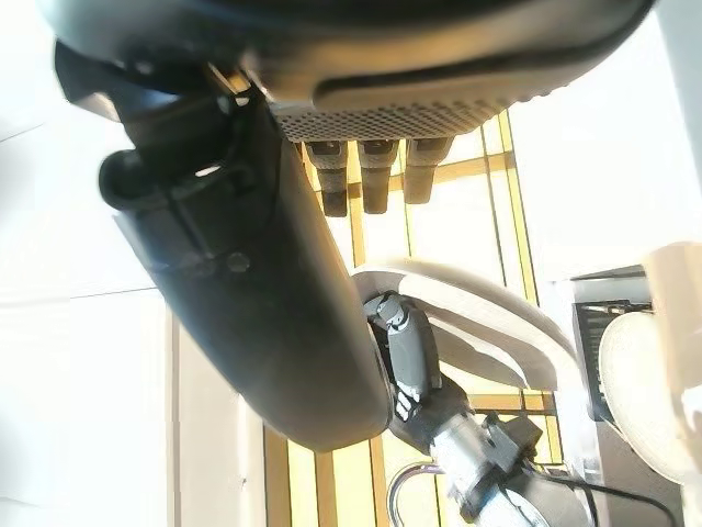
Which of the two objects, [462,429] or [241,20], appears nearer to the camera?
[241,20]

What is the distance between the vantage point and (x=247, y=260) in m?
0.057

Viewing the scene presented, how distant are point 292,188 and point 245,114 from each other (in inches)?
0.52

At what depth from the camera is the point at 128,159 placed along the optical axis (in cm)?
5.5

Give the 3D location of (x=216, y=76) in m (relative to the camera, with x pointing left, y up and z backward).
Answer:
(0.019, 0.029, -0.048)

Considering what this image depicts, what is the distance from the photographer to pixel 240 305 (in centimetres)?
6.2

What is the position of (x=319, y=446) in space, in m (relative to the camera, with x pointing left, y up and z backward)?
(0.008, -0.045, -0.087)

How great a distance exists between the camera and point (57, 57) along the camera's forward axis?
0.047 meters

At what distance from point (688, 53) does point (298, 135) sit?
329 mm

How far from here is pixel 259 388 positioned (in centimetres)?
7.3

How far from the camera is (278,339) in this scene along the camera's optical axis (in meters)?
0.066

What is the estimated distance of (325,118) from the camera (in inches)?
2.76

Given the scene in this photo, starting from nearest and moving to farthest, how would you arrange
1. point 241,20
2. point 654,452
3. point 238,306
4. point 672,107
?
point 241,20 → point 238,306 → point 672,107 → point 654,452

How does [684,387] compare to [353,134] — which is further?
[684,387]

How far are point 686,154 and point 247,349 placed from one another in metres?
0.336

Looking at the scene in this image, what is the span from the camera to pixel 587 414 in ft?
2.003

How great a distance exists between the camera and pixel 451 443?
0.322m

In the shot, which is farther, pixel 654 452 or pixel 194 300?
pixel 654 452

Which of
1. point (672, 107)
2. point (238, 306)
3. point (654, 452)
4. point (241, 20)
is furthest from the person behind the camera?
point (654, 452)

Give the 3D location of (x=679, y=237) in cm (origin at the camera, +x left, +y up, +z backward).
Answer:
(-26.3, 2.9, -26.5)

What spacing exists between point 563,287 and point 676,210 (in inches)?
15.09

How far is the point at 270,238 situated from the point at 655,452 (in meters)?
0.598

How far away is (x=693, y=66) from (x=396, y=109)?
1.030ft
